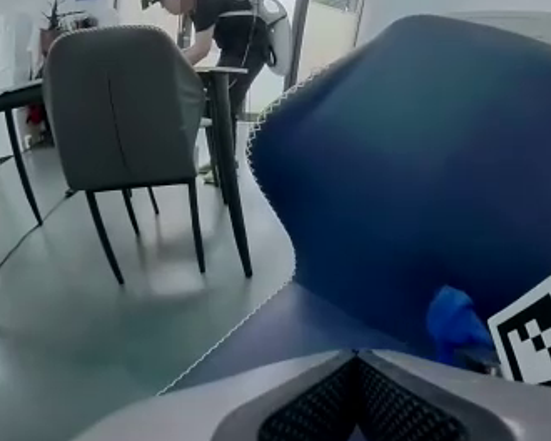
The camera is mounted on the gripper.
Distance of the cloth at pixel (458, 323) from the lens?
That's 187 mm.
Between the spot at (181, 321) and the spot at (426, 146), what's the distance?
Just about 847 mm.
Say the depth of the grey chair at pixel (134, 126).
Roughly 618 mm from the viewpoint.
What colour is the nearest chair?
The nearest chair is dark blue.
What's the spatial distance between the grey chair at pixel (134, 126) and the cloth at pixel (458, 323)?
They're about 761 mm apart.
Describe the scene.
A gripper is close to a padded chair with light stitching along its edge, and a crumpled item and a black-and-white marker are at the right. Behind it, another chair stands by a table on a smooth, shiny floor. A person in dark clothes is leaning over near the table.
